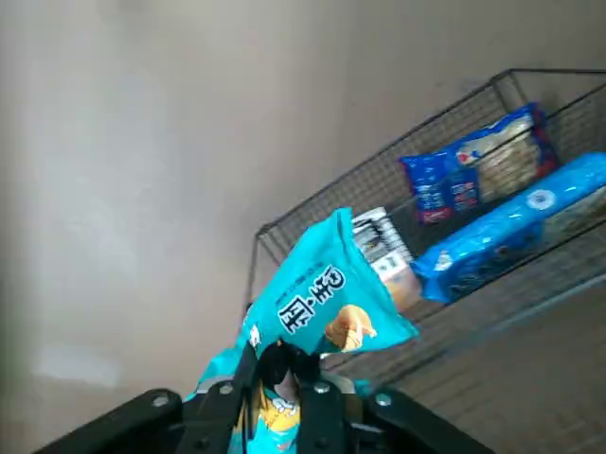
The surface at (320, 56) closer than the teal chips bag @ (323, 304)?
no
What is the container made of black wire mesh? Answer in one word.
Basket
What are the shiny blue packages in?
The shiny blue packages are in the black wire mesh basket.
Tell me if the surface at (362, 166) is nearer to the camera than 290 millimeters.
no
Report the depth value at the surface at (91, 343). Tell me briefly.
Roughly 670 millimeters from the viewpoint.
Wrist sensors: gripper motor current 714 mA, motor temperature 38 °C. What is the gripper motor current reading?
714 mA
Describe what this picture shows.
A black gripper holds a teal snack bag beside a black wire mesh basket containing several other packaged items.
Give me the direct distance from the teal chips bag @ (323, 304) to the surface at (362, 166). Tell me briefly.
Close to 443 millimeters.
